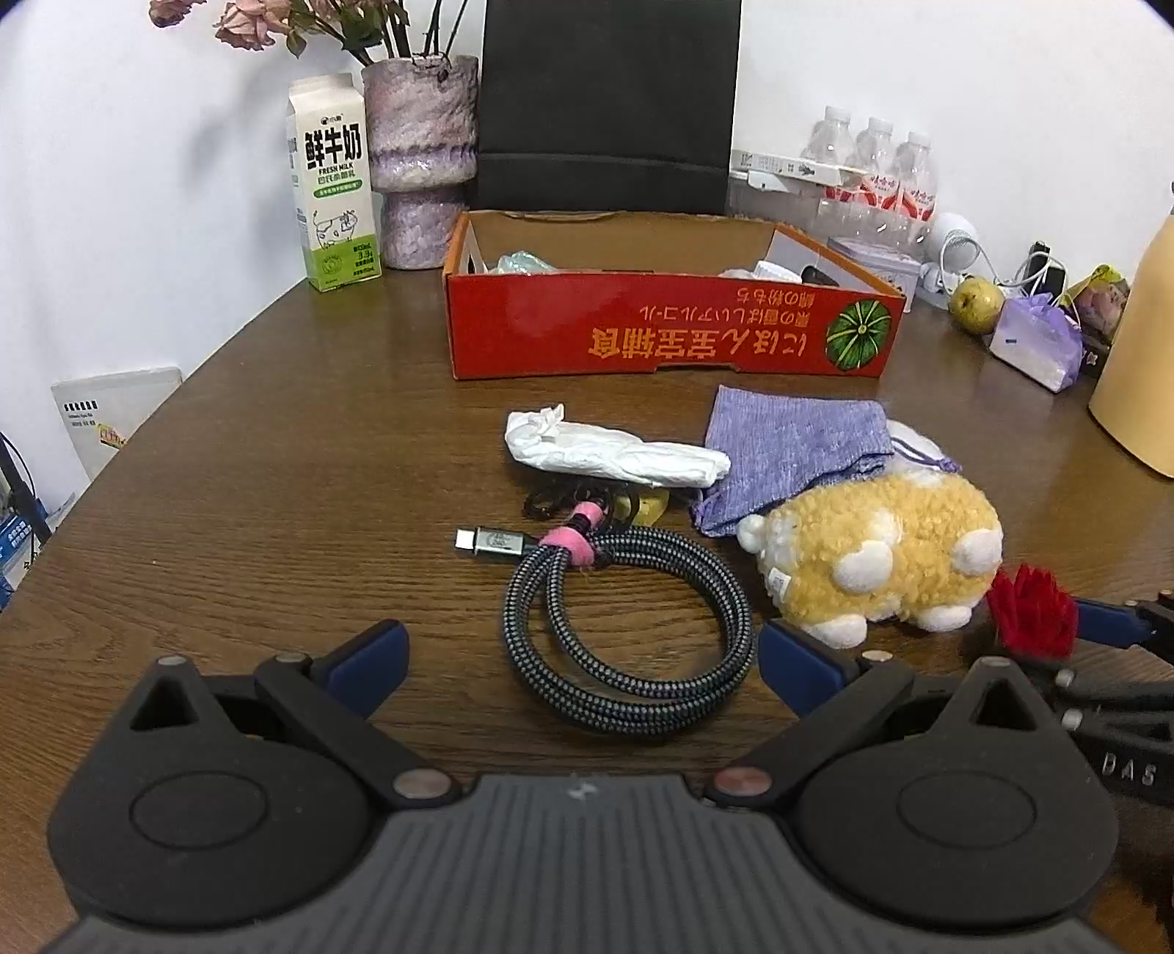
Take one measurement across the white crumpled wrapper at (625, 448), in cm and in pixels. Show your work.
Real size ≈ 10.2 cm
Opposite edges: (504, 430), (731, 464)
Size in the image = √((731 - 504)² + (464 - 430)²) = 230 px
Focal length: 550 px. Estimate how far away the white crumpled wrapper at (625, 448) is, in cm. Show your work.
Depth = focal length · real size / size in the image = 550 · 10.2 / 230 = 24.4 cm
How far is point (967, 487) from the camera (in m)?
0.176
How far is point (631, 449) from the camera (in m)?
0.242
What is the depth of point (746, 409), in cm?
31.7
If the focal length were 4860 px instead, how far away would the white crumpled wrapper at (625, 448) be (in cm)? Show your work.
Depth = focal length · real size / size in the image = 4860 · 10.2 / 230 = 215.5 cm
